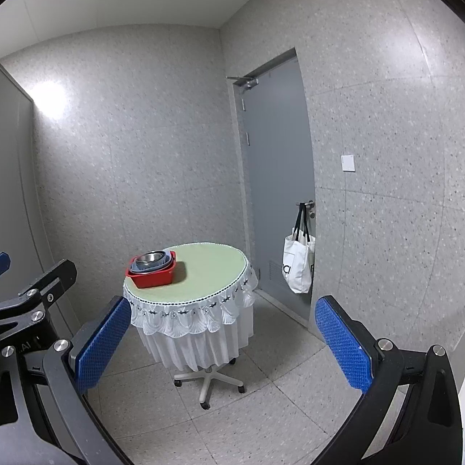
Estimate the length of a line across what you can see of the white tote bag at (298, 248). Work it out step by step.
Actual size ≈ 21.3 cm
Edges: (283, 247), (314, 249)
Apparent size = √((314 - 283)² + (249 - 247)²) = 31 px
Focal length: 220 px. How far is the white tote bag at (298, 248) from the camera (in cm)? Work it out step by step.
Depth = focal length · actual size / apparent size = 220 · 21.3 / 31 = 151.2 cm
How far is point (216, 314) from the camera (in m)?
0.79
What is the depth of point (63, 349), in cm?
6.7
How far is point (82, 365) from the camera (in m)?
0.07
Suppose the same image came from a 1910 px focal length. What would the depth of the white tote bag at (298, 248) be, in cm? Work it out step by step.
Depth = focal length · actual size / apparent size = 1910 · 21.3 / 31 = 1312.4 cm
